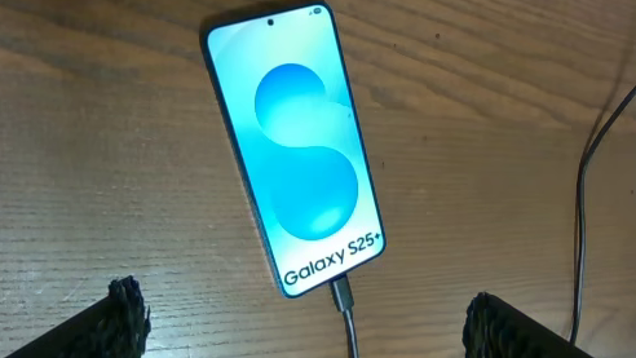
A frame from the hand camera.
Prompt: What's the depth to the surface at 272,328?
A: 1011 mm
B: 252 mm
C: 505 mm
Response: B

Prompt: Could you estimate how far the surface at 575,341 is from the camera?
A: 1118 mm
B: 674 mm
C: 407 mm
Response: C

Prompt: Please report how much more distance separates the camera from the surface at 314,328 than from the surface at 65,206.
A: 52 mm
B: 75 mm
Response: B

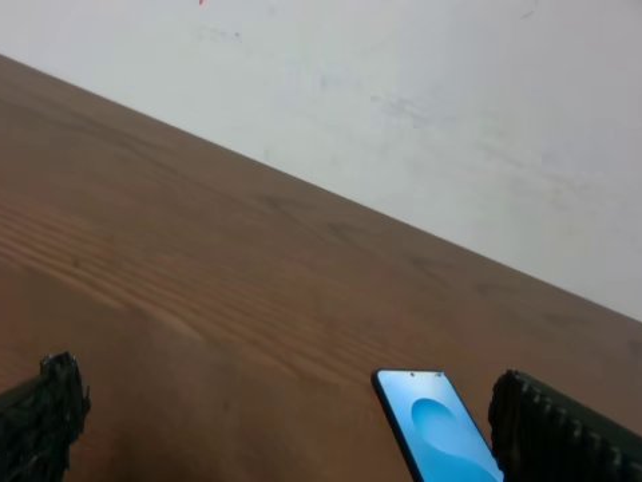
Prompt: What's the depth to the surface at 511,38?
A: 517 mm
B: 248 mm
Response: A

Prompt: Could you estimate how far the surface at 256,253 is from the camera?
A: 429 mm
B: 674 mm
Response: A

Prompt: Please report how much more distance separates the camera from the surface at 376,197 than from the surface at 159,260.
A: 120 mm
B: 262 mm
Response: B

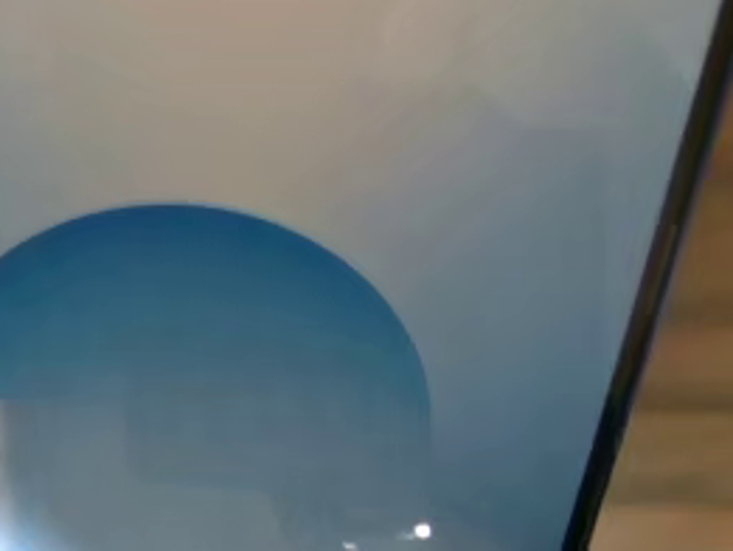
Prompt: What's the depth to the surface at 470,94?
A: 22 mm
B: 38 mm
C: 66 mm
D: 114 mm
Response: C

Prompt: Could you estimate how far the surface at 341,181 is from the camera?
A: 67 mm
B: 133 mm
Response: A

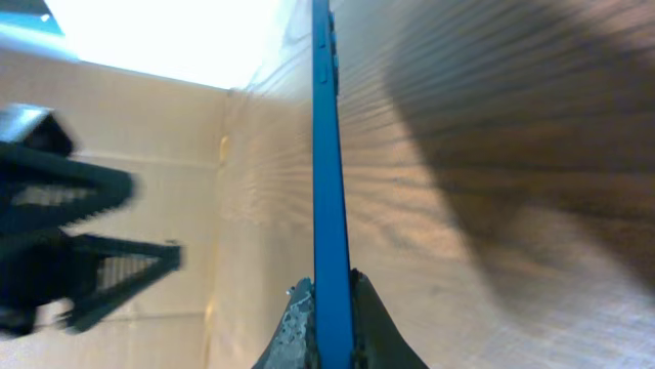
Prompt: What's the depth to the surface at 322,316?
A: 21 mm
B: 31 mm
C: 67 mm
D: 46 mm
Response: C

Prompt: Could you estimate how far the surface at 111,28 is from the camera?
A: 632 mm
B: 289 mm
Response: A

